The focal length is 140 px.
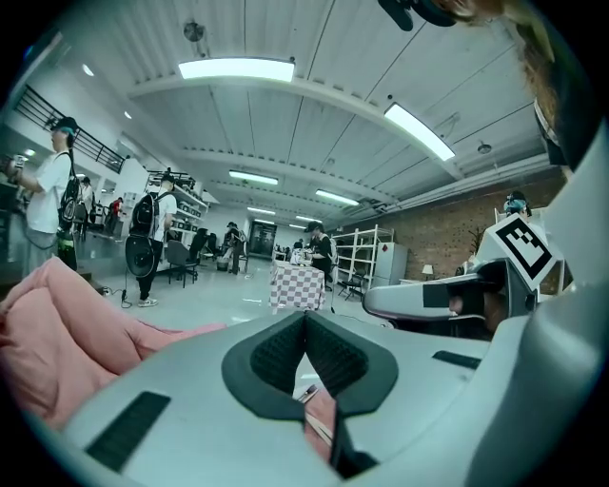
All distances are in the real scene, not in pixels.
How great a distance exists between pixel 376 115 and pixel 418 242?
10.182ft

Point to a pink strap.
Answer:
[322,418]

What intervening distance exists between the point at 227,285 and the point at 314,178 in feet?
10.922

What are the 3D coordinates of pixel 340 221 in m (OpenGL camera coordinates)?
(1.416, 0.714, -5.541)

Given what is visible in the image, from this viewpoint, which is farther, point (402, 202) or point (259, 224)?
point (259, 224)

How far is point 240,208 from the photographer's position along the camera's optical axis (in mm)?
5194

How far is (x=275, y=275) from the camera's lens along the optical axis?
179.4cm

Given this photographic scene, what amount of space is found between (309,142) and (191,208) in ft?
11.348

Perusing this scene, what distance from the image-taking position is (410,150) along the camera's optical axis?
78.67 inches

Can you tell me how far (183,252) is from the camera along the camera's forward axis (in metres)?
2.140

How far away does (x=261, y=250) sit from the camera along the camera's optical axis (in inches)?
204.04

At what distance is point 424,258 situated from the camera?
2.846 meters

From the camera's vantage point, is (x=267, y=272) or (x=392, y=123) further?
(x=267, y=272)

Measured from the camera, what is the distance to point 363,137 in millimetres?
2050

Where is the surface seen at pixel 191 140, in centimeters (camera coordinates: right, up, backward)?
(-250.1, 221.3, -235.5)

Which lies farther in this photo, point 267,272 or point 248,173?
point 267,272

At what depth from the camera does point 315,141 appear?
2379mm

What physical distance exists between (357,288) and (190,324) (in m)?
4.251
